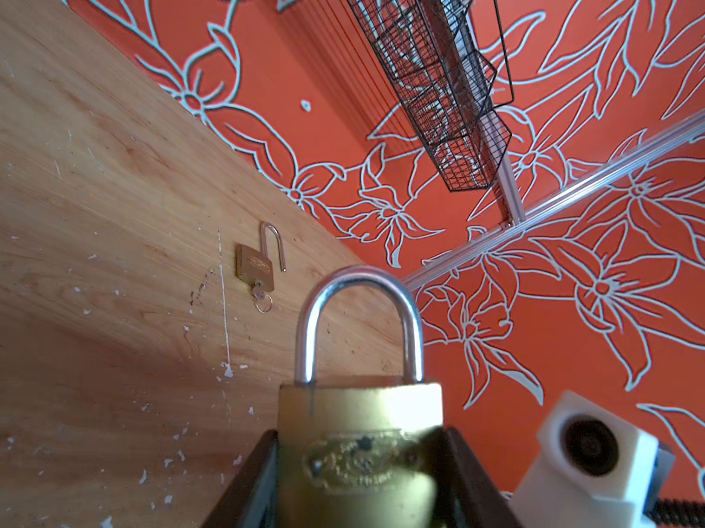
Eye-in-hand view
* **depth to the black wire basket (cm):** 48.4
